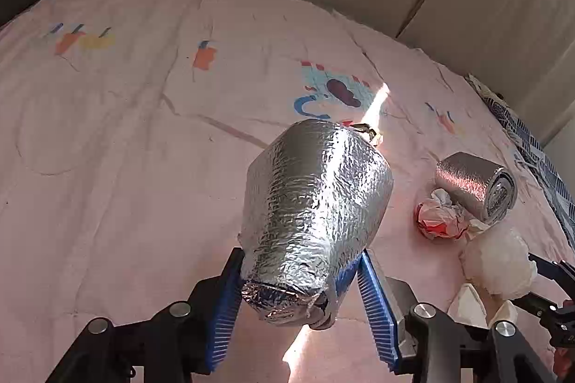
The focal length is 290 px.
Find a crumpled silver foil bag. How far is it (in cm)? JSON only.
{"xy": [315, 207], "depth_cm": 10.1}
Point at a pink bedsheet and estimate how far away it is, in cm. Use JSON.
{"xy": [92, 184], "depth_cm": 15.2}
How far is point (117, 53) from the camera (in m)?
0.238
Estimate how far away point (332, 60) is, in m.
0.414
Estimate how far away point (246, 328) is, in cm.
14.3
